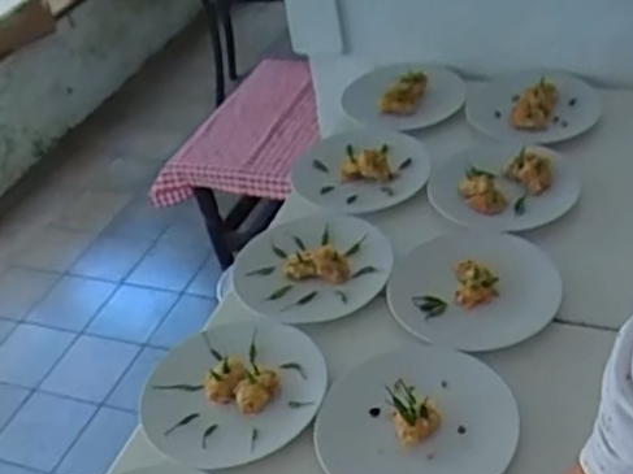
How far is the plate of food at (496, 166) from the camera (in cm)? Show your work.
Endpoints: (426, 188), (581, 188)
Real span ≈ 21.5 cm
Apparent span = 581 - 426 = 155 px
Focal length ≈ 770 px
Distance from the camera = focal length · real span / apparent span = 770 · 21.5 / 155 = 106.8 cm
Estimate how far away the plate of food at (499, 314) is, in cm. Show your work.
Endpoints: (385, 292), (562, 292)
Real span ≈ 21.2 cm
Apparent span = 562 - 385 = 177 px
Distance from the camera = focal length · real span / apparent span = 770 · 21.2 / 177 = 92.2 cm
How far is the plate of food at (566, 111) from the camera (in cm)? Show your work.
Endpoints: (465, 108), (602, 108)
Real span ≈ 22.0 cm
Apparent span = 602 - 465 = 137 px
Distance from the camera = focal length · real span / apparent span = 770 · 22.0 / 137 = 123.6 cm
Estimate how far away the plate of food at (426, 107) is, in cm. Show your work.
Endpoints: (341, 97), (465, 97)
Real span ≈ 20.8 cm
Apparent span = 465 - 341 = 124 px
Distance from the camera = focal length · real span / apparent span = 770 · 20.8 / 124 = 129.2 cm
